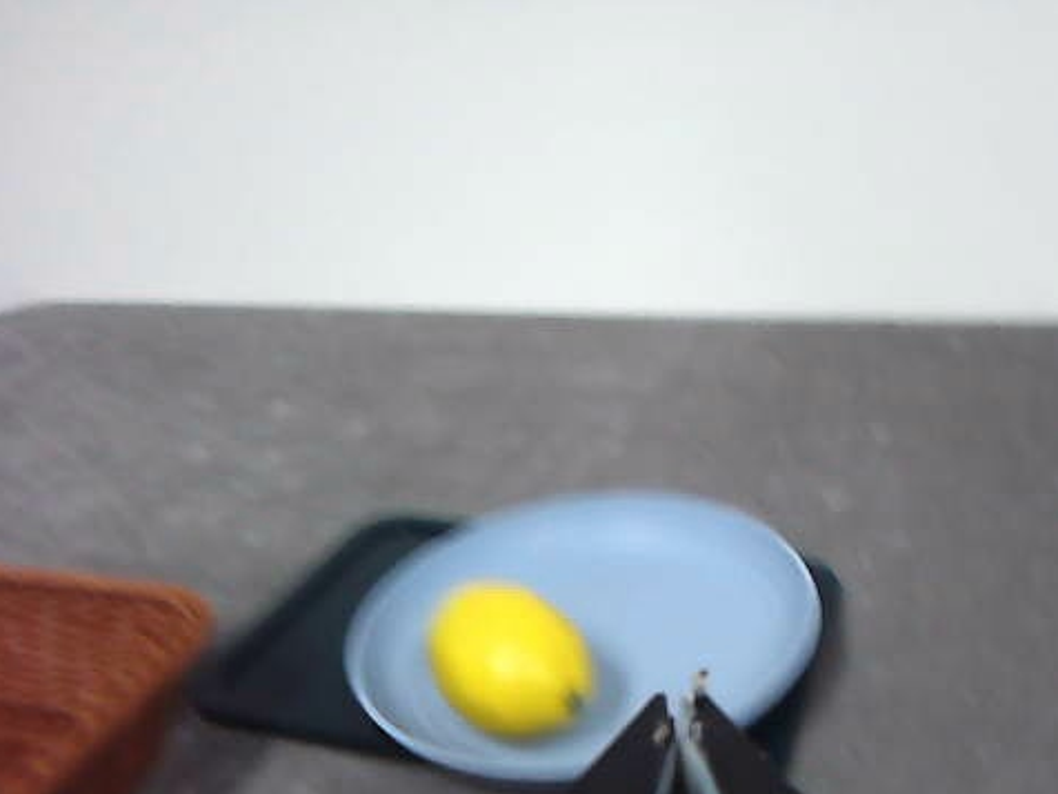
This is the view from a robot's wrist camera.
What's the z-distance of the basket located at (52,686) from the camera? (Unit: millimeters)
445 mm
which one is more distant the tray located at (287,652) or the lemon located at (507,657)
the tray
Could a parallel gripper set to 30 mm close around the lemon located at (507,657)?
no
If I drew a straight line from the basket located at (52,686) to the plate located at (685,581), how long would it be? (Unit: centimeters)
28.5 cm
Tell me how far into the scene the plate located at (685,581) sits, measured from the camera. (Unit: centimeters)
47.9 cm
